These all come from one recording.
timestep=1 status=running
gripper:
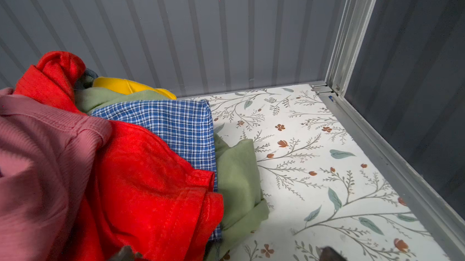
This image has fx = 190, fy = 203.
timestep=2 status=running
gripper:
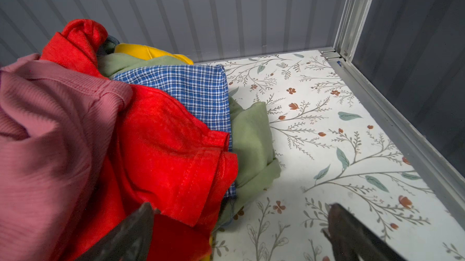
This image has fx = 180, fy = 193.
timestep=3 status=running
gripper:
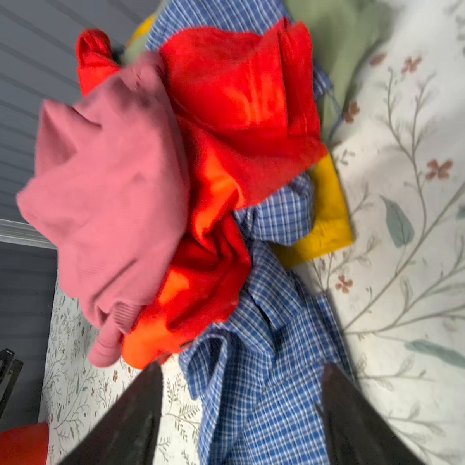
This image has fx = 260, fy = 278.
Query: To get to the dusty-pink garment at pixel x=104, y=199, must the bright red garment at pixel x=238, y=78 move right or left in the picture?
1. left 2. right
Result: 1.
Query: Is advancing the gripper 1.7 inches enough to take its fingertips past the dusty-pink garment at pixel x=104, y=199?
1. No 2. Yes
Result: 1.
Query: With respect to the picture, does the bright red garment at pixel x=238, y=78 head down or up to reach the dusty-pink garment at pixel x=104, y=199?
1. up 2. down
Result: 2.
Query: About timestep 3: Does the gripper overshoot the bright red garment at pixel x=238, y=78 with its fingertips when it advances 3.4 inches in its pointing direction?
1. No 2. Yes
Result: 1.
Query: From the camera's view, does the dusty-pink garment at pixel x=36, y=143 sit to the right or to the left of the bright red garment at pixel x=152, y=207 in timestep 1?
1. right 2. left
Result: 2.
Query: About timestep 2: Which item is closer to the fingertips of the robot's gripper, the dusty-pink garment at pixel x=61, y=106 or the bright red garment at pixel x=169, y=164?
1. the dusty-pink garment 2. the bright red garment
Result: 2.
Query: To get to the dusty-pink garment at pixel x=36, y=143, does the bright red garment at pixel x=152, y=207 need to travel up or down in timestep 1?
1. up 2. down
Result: 1.
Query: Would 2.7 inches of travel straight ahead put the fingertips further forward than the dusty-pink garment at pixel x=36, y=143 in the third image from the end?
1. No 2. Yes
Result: 2.
